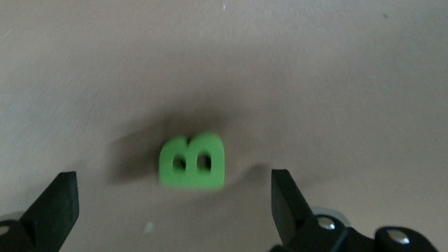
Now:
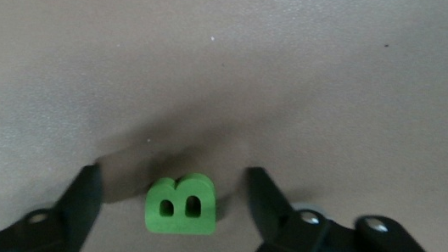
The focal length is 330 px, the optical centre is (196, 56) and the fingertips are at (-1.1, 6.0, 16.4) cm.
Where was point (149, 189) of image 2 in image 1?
[163, 146]
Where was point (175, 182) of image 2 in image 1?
[187, 139]
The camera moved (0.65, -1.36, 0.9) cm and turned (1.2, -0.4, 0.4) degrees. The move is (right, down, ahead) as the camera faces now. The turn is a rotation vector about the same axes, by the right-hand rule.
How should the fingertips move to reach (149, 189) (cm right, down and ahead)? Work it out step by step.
Same point in image 1: (163, 146)
Lens distortion: small
Corrected for the turn = (163, 146) rotated by (-1.2, 0.4, -0.4) degrees = (166, 154)
Parallax in y = 154 − 189 = -35 px
Pixels from centre = 154 − 56 = 98 px
Depth = (focal length × move down − pixels from centre × move ahead) / parallax = (330 × (-1.36) − 98 × 0.9) / (-35) = (-448.8 − 88.2) / (-35) = -537 / (-35) = 15.3 cm
Right of the camera = (x − centre x) × depth / focal length = (149 − 196) × 15.3 / 330 = -2.2 cm
Down from the camera = (y − centre y) × depth / focal length = (189 − 56) × 15.3 / 330 = 6.2 cm
From the fingertips = (right, down, depth) − fingertips = (-2.2, 6.2, 15.3) − (-1.1, 6.0, 16.4) = (-1.1, 0.2, -1.1) cm
Between the fingers? yes
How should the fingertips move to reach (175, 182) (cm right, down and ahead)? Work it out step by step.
Same point in image 1: (187, 139)
Lens distortion: small
Corrected for the turn = (187, 139) rotated by (-1.2, 0.4, -0.4) degrees = (190, 146)
Parallax in y = 146 − 182 = -36 px
Pixels from centre = 146 − 56 = 90 px
Depth = (focal length × move down − pixels from centre × move ahead) / parallax = (330 × (-1.36) − 90 × 0.9) / (-36) = (-448.8 − 81) / (-36) = -529.8 / (-36) = 14.7 cm
Right of the camera = (x − centre x) × depth / focal length = (175 − 196) × 14.7 / 330 = -0.9 cm
Down from the camera = (y − centre y) × depth / focal length = (182 − 56) × 14.7 / 330 = 5.6 cm
From the fingertips = (right, down, depth) − fingertips = (-0.9, 5.6, 14.7) − (-1.1, 6.0, 16.4) = (0.2, -0.4, -1.7) cm
Between the fingers? yes
